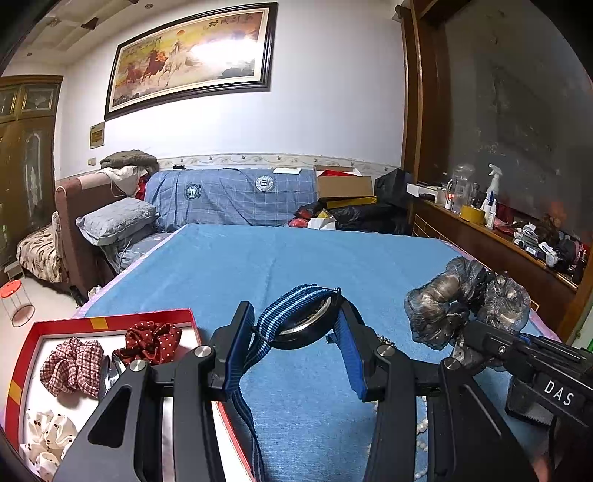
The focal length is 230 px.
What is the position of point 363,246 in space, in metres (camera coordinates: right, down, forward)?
(0.183, -0.006, 0.587)

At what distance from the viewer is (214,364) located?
7.3 cm

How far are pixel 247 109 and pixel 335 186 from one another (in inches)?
42.05

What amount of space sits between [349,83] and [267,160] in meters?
0.98

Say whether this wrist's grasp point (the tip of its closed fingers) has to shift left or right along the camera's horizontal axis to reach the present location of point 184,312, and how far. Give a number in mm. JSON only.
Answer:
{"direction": "left", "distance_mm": 140}

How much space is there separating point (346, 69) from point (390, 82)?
39.4 centimetres

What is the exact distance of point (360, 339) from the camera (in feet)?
0.27

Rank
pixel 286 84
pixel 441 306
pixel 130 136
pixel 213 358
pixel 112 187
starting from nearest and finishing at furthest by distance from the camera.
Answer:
pixel 213 358 → pixel 441 306 → pixel 112 187 → pixel 286 84 → pixel 130 136

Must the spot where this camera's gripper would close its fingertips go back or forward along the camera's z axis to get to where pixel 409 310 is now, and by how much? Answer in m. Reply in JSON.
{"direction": "forward", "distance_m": 0.031}

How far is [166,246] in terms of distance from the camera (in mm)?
497

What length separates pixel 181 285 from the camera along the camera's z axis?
0.36 m

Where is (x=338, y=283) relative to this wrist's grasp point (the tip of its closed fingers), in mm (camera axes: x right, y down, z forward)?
(80, 29, 279)

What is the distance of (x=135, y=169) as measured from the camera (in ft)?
5.08

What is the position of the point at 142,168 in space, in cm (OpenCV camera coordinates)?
(-137.5, -72.1, 163.8)

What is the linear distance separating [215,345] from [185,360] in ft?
0.05

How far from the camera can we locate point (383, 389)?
6.1cm

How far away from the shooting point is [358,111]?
1.60 metres

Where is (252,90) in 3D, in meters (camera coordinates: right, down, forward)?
(-0.354, -1.322, 1.561)

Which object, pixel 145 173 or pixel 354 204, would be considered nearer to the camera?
pixel 354 204

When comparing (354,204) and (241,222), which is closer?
(354,204)

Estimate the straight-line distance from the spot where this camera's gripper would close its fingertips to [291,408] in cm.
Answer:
13.0

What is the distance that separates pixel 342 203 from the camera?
4.471ft

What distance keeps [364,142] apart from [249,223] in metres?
1.16

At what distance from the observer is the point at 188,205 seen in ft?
5.27

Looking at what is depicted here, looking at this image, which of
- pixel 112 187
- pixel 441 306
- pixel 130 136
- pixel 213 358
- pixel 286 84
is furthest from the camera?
pixel 130 136

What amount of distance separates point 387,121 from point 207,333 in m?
2.01
